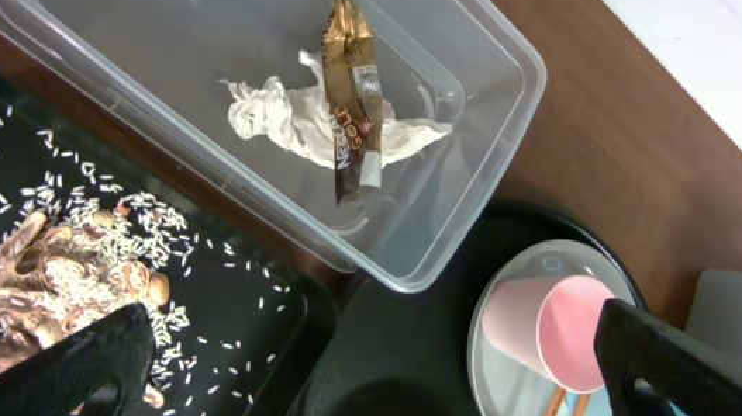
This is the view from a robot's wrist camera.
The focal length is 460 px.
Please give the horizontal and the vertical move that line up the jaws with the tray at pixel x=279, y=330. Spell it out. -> Left seven centimetres; down seventeen centimetres
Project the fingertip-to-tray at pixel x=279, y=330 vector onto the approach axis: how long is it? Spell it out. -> Sixteen centimetres
